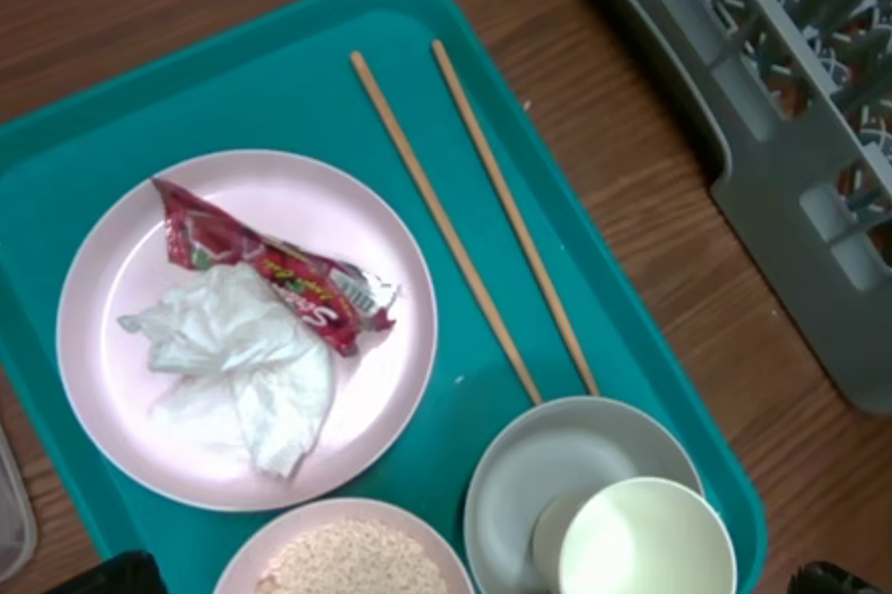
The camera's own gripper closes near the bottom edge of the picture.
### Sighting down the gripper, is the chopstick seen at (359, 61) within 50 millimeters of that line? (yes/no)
No.

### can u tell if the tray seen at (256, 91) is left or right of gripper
From what I can see, left.

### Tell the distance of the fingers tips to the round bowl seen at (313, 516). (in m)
I'd put it at 0.227 meters.

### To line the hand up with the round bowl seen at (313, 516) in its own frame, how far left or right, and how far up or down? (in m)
It's 0.077 meters to the left and 0.128 meters down in the gripper's frame.

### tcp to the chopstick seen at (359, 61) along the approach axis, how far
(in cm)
Still 34.2 centimeters.

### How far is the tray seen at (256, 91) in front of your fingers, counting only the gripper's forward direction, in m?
Close to 0.327 meters.

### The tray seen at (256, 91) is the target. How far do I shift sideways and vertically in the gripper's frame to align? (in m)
The in-plane displacement from the gripper axis to the tray seen at (256, 91) amounts to 0.126 meters to the left and 0.046 meters up.

